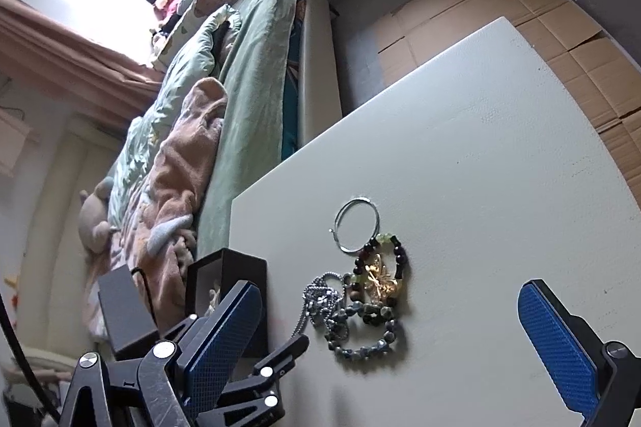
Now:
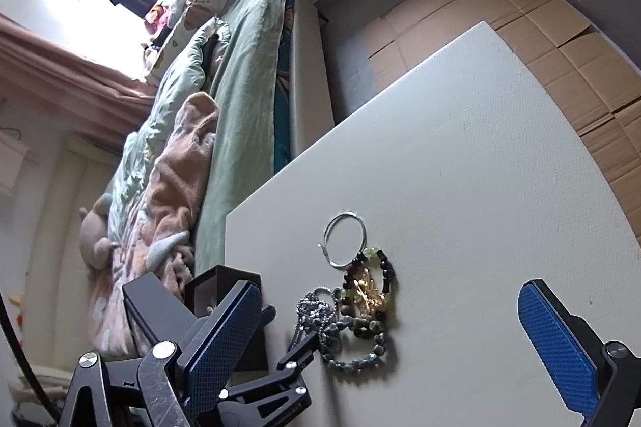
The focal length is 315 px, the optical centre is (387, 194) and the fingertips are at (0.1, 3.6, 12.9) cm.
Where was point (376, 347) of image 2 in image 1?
[386, 334]
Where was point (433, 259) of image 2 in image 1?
[448, 247]
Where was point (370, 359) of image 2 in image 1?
[379, 346]
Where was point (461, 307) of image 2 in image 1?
[475, 295]
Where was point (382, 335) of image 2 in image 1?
[393, 321]
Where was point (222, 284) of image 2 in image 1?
[227, 268]
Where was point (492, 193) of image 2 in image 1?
[510, 184]
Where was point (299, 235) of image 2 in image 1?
[308, 221]
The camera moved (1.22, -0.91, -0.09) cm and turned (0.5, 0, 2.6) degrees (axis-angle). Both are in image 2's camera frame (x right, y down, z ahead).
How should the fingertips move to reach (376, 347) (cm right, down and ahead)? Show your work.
Match in image 1: (386, 334)
Lens distortion: too large to triangulate
Estimated depth: about 21.2 cm
Right of the camera: about -0.9 cm
Down from the camera: about 11.2 cm
Offset = (right, down, depth) - fingertips = (-0.9, 11.2, 21.2) - (0.1, 3.6, 12.9) = (-1.0, 7.6, 8.3) cm
Between the fingers? no
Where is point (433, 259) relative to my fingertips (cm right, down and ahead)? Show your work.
Match in image 1: (448, 247)
Lens distortion: too large to triangulate
Estimated depth: about 22.2 cm
Right of the camera = (x - centre x) * depth / focal length = (433 - 387) * 22.2 / 315 = 3.2 cm
Down from the camera = (y - centre y) * depth / focal length = (259 - 194) * 22.2 / 315 = 4.6 cm
Offset = (right, down, depth) - fingertips = (3.2, 4.6, 22.2) - (0.1, 3.6, 12.9) = (3.1, 1.0, 9.3) cm
Between the fingers? no
